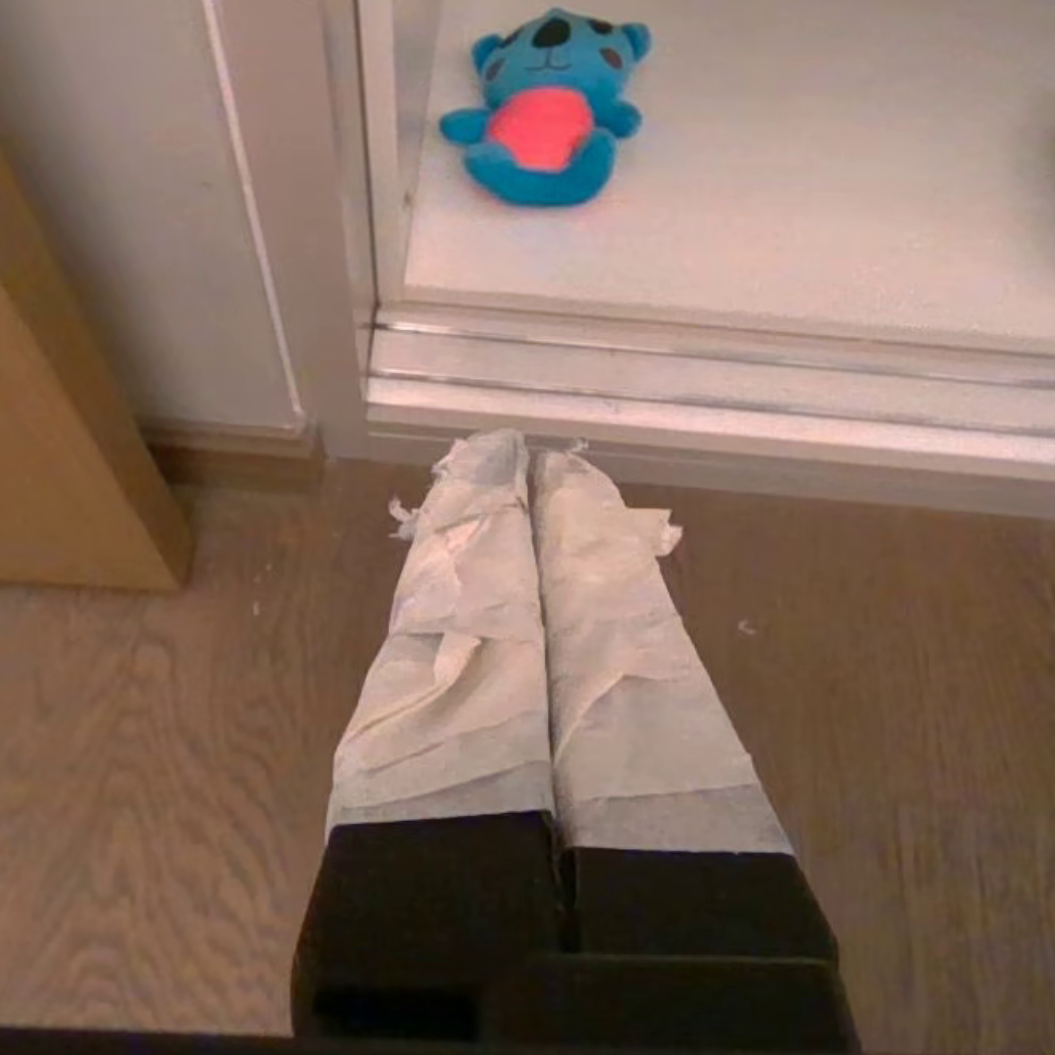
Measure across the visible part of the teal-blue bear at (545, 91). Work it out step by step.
Physical size ~ 15.2 cm
Edges: (525, 202), (561, 9)
Size in the image = sqrt((561 - 525)**2 + (202 - 9)**2) = 196 px
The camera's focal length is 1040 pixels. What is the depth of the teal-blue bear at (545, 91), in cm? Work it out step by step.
Distance from the camera = focal length * physical size / size in the image = 1040 * 15.2 / 196 = 80.7 cm
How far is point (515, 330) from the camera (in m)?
0.756
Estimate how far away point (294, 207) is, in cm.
54.0
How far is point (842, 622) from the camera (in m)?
0.737
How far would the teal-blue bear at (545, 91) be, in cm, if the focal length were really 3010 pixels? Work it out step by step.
Distance from the camera = focal length * physical size / size in the image = 3010 * 15.2 / 196 = 233.4 cm
